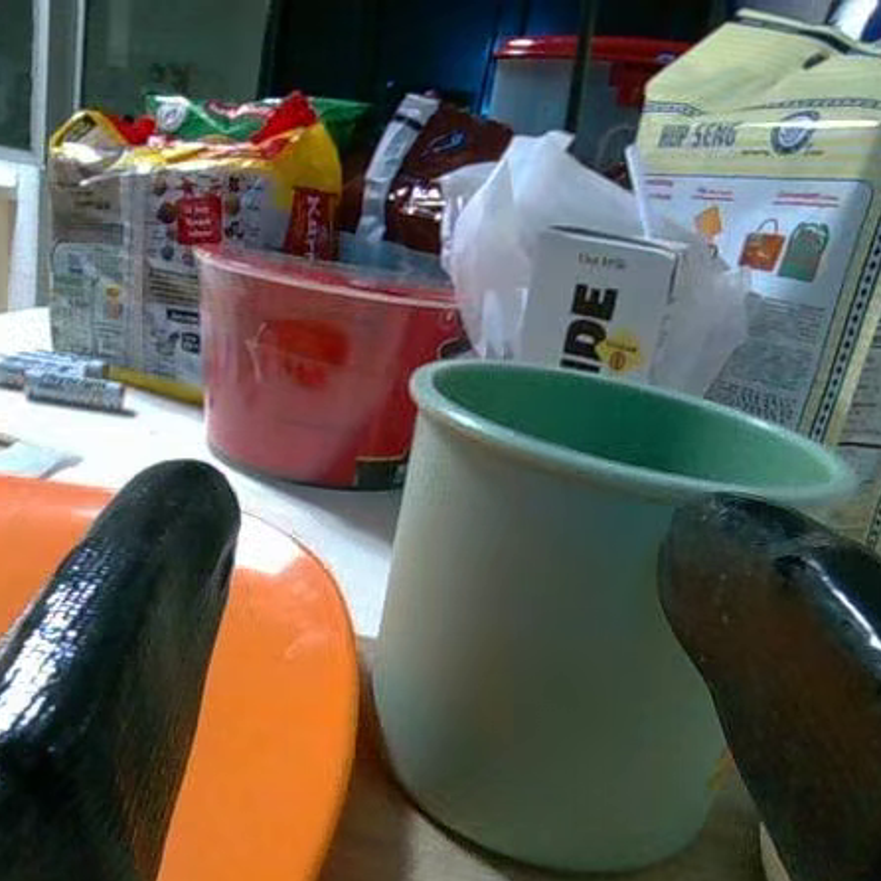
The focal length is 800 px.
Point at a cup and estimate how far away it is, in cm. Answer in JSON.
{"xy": [575, 595], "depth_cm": 12.9}
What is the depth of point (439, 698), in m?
0.15
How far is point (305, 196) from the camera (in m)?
0.40
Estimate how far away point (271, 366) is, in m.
0.31
